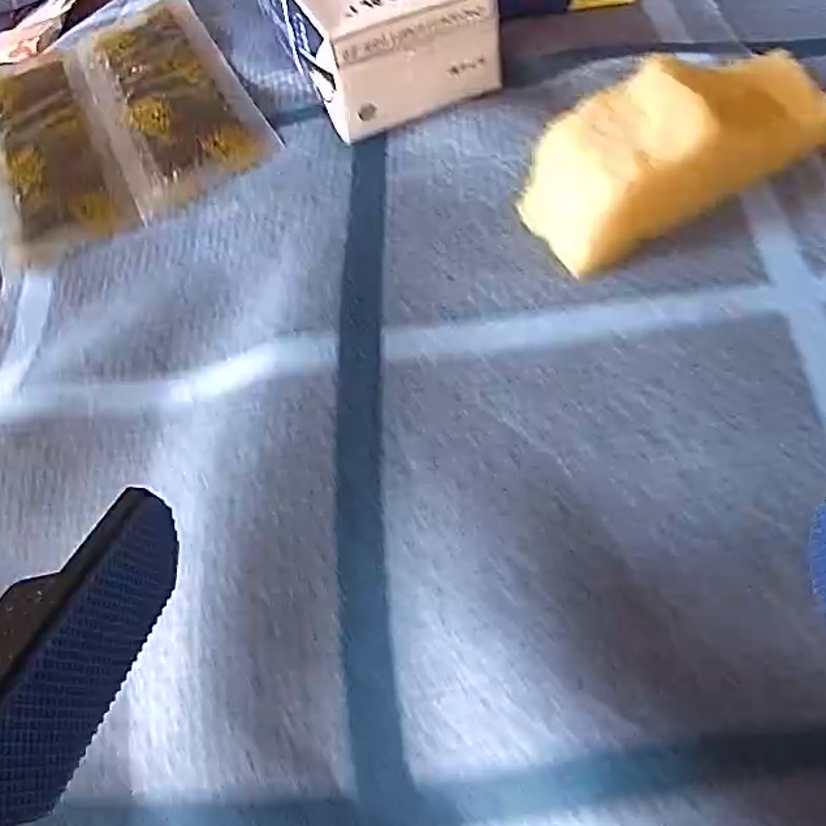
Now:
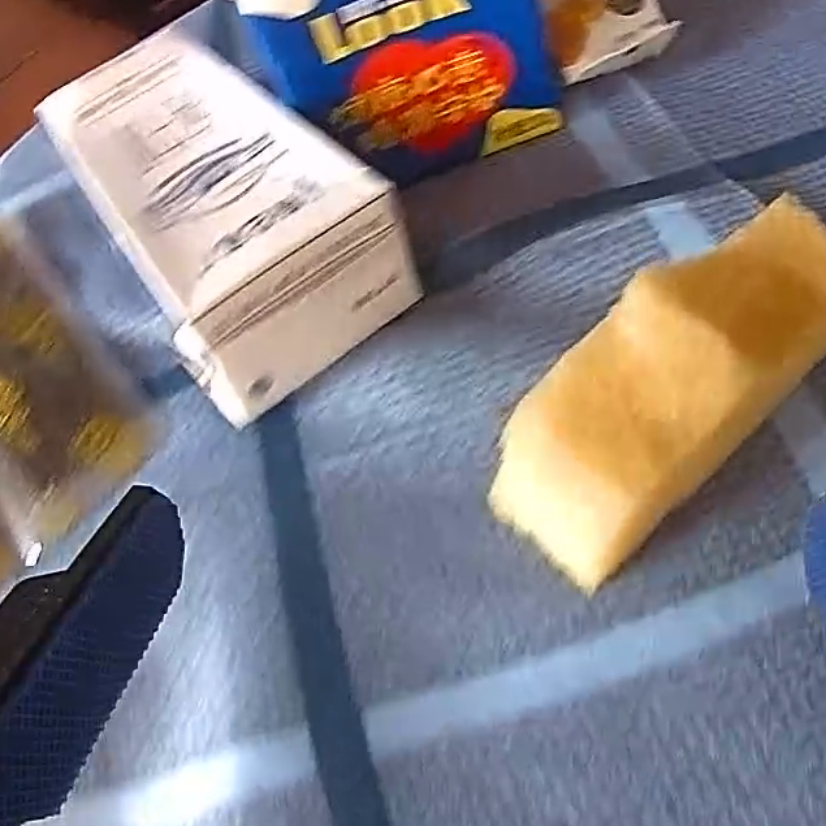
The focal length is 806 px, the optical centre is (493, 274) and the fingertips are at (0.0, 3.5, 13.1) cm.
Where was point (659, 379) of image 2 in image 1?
[651, 119]
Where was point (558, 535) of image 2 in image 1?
[560, 234]
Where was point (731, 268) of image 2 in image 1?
[725, 78]
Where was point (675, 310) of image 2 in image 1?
[673, 79]
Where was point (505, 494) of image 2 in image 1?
[528, 205]
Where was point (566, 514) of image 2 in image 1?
[567, 213]
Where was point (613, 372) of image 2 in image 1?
[620, 109]
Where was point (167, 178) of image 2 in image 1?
out of view
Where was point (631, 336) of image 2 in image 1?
[639, 89]
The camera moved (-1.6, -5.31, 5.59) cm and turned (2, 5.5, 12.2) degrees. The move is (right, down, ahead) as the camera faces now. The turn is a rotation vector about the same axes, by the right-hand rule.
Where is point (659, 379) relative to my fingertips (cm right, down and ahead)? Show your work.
Same point in image 1: (651, 119)
Lens distortion: small
Without the rotation = (651, 119) rotated by (-2, -5.5, -12.2) degrees = (539, 128)
Parallax in y = 128 - 379 = -251 px
Pixels from centre = 128 - 274 = -146 px
Depth = (focal length · move down - pixels from centre · move ahead) / parallax = (806 · (-5.31) - (-146) · 5.59) / (-251) = (-4279.86 - (-816.14)) / (-251) = -3463.72 / (-251) = 13.8 cm
Right of the camera = (x - centre x) · depth / focal length = (659 - 493) · 13.8 / 806 = 2.8 cm
Down from the camera = (y - centre y) · depth / focal length = (379 - 274) · 13.8 / 806 = 1.8 cm
From the fingertips = (right, down, depth) - fingertips = (2.8, 1.8, 13.8) - (0.0, 3.5, 13.1) = (2.8, -1.7, 0.7) cm
Would closing now pinch that exact spot? maybe
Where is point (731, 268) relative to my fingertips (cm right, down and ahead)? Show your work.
Same point in image 1: (725, 78)
Lens distortion: too large to triangulate
Depth by eye ≈ 14.9 cm
Right of the camera ≈ 4.6 cm
Down from the camera ≈ -0.1 cm
From the fingertips = (right, down, depth) - fingertips = (4.6, -0.1, 14.9) - (0.0, 3.5, 13.1) = (4.6, -3.6, 1.8) cm
Would closing now pinch that exact spot? no
